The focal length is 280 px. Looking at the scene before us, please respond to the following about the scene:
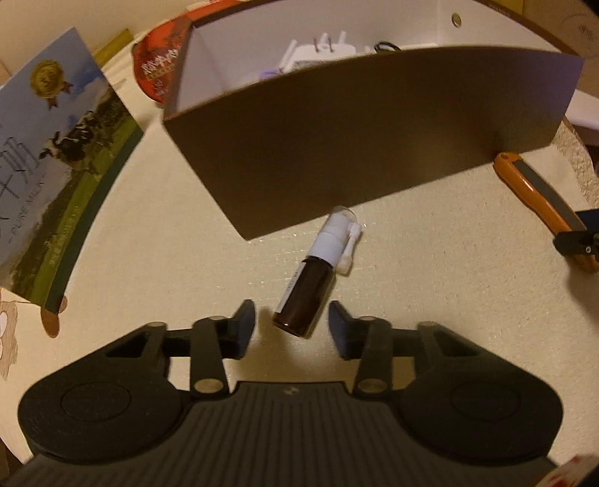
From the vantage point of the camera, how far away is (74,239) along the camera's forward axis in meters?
0.252

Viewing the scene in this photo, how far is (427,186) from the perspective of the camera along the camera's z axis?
0.669 ft

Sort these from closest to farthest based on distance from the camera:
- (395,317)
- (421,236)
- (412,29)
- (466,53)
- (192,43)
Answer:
(466,53) → (395,317) → (421,236) → (192,43) → (412,29)

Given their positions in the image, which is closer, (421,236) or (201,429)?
(201,429)

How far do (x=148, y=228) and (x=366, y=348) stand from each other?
237 mm

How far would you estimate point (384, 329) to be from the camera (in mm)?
91

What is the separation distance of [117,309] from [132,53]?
0.367 meters

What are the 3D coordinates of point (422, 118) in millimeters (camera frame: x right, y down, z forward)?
(80, -72, 145)

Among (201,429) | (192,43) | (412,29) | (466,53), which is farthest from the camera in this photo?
(412,29)

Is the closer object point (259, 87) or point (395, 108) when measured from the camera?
point (259, 87)

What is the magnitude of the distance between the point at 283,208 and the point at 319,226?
0.109 ft

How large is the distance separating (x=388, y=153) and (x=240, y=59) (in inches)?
10.10

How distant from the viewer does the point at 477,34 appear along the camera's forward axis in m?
0.225

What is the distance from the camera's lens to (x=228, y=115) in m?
0.121

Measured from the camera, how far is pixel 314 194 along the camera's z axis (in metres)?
0.188

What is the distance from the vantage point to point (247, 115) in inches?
4.86

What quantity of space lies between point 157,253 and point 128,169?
156mm

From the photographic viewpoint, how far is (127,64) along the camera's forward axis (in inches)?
23.76

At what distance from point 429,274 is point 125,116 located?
0.391 meters

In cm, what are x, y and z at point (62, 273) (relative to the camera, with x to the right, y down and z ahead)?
(-25.8, 4.0, 23.7)

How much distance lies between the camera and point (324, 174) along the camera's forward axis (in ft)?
0.562

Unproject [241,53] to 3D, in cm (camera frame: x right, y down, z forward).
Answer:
(-6.3, -23.5, 29.6)

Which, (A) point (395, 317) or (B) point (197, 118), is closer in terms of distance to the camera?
(B) point (197, 118)
